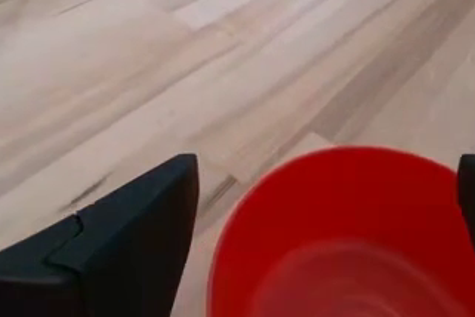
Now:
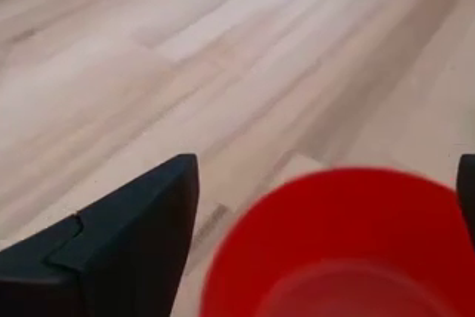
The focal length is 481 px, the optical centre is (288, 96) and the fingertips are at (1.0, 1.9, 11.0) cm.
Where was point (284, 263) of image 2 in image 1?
[290, 239]
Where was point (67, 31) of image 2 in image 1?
out of view
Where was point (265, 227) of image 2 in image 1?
[272, 204]
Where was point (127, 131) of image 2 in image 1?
[142, 92]
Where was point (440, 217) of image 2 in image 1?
[444, 201]
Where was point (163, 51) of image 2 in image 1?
[182, 16]
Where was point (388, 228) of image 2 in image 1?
[397, 210]
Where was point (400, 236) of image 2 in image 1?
[408, 219]
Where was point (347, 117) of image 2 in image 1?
[362, 99]
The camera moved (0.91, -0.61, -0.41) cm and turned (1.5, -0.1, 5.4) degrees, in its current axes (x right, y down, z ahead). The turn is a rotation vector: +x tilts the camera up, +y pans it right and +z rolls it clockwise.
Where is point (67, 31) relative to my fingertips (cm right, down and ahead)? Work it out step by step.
Same point in image 1: out of view, so can't triangulate
Depth ≈ 30.2 cm
Right of the camera = (x − centre x) × depth / focal length = (67 − 288) × 30.2 / 481 = -13.9 cm
Down from the camera = (y − centre y) × depth / focal length = (31 − 96) × 30.2 / 481 = -4.1 cm
From the fingertips = (right, down, depth) − fingertips = (-13.9, -4.1, 30.2) − (1.0, 1.9, 11.0) = (-14.9, -6.0, 19.2) cm
Between the fingers? no
